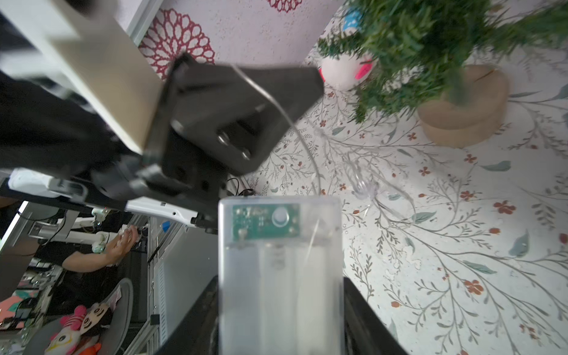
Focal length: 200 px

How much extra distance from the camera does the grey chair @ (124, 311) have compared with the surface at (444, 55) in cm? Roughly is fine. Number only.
78
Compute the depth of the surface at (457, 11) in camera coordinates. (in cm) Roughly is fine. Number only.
17
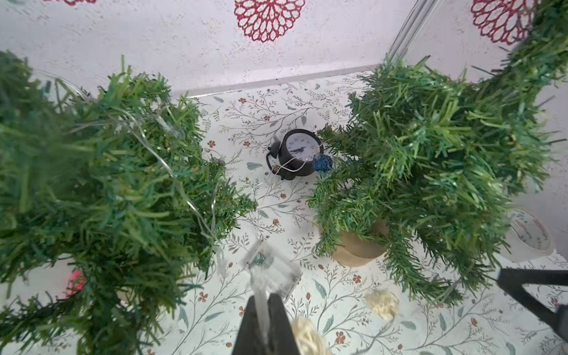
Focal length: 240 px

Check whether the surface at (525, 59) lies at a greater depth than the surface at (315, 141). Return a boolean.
false
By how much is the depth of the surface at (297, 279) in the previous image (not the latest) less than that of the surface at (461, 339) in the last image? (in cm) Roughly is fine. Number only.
32
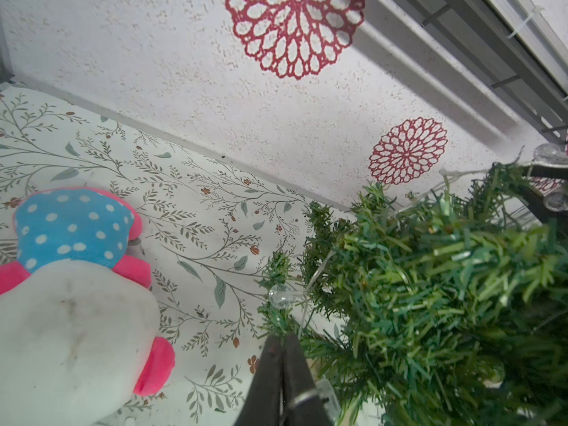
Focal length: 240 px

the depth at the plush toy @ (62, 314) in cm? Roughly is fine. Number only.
17
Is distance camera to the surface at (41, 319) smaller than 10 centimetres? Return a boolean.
false
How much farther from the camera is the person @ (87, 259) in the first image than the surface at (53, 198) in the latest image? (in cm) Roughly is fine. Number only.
74
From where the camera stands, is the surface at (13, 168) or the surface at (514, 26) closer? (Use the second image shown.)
surface at (13, 168)
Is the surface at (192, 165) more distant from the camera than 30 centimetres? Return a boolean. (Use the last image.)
true
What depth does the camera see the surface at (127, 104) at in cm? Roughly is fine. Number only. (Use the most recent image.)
45
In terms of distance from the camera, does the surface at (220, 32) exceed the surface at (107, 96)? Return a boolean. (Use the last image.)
false
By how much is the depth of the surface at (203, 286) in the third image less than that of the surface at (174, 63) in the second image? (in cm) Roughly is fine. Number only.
20
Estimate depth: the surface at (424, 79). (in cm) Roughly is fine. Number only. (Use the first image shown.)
16
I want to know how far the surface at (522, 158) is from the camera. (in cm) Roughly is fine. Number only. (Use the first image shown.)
25
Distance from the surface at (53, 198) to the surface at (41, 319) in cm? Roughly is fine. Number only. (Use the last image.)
11
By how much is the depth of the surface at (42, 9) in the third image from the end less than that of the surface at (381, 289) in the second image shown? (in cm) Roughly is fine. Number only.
34
